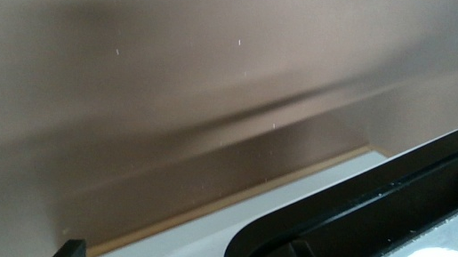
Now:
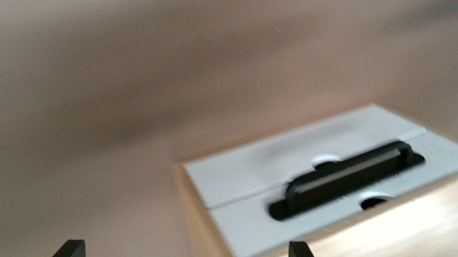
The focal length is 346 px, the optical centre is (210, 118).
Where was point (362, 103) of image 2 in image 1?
[351, 151]
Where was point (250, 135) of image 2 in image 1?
[187, 211]
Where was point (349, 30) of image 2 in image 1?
[341, 50]
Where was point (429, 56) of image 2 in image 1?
[438, 84]
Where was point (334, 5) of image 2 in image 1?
[321, 11]
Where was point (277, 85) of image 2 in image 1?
[230, 135]
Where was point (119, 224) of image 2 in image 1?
out of view
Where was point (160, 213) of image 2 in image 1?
out of view
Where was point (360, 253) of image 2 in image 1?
out of view
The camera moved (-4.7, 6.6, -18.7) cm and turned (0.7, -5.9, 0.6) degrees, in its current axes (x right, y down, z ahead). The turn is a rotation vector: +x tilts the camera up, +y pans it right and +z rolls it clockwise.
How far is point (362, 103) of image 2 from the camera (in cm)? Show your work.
Match in image 1: (351, 151)
Lens distortion: small
Without the rotation = (351, 151) rotated by (-0.7, 5.9, -0.6) degrees = (395, 155)
Disparity in y = 155 - 103 = 52 px
Pixels from centre = 155 - 118 = 37 px
Depth = (focal length * move down - pixels from centre * move ahead) / disparity = (346 * 6.6 - 37 * (-18.7)) / 52 = (2283.6 - (-691.9)) / 52 = 2975.5 / 52 = 57.2 cm
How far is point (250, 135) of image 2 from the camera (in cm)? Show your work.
Match in image 1: (187, 211)
Lens distortion: small
Without the rotation = (187, 211) rotated by (-0.7, 5.9, -0.6) degrees = (224, 215)
Disparity in y = 215 - 135 = 80 px
Pixels from centre = 215 - 118 = 97 px
Depth = (focal length * move down - pixels from centre * move ahead) / disparity = (346 * 6.6 - 97 * (-18.7)) / 80 = (2283.6 - (-1813.9)) / 80 = 4097.5 / 80 = 51.2 cm
